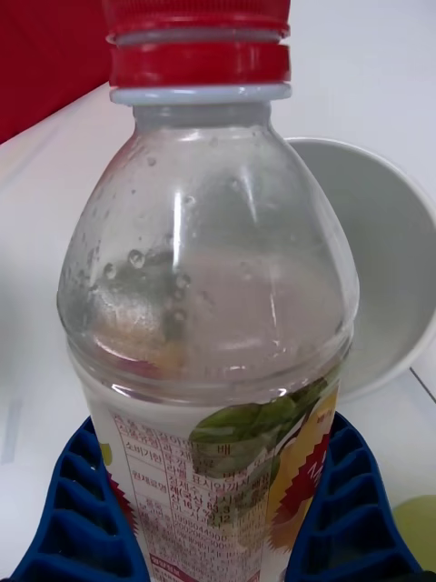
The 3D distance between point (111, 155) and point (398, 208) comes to 500mm.
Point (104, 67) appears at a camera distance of 653mm.
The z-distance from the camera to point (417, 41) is 565mm.
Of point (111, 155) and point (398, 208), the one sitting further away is point (111, 155).
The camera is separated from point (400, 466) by 387mm.
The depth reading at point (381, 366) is 237mm.
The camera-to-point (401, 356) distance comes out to 223mm.
